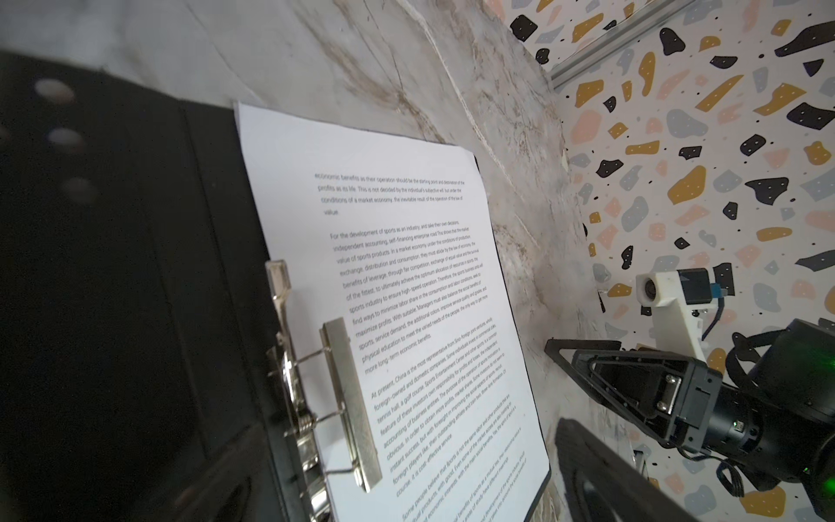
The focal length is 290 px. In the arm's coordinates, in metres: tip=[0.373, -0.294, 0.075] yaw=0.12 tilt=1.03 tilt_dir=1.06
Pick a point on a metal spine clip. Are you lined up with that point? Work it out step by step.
Metal spine clip: at (335, 350)
Spot straight below the gripper: (339, 427)
Offset right in the image ~ -0.008 m
Offset up in the image ~ 0.029 m
Image right, in the arm's axes = (cos(yaw), sin(yaw)) = (cos(0.12), sin(0.12)) = (0.993, 0.120)
Image up, in the arm's axes = (-sin(yaw), cos(yaw)) = (-0.120, 0.993)
Move = offset right * image right + offset up * image up = -0.008 * (0.993, 0.120) + 0.029 * (-0.120, 0.993) = (-0.011, 0.028) m
Target = tip + move = (0.373, -0.294) + (-0.011, 0.028) = (0.362, -0.266) m
Distance to move = sqrt((-0.011)**2 + 0.028**2) = 0.030 m
Lined up (within 0.02 m)? 0.030 >= 0.02, so no
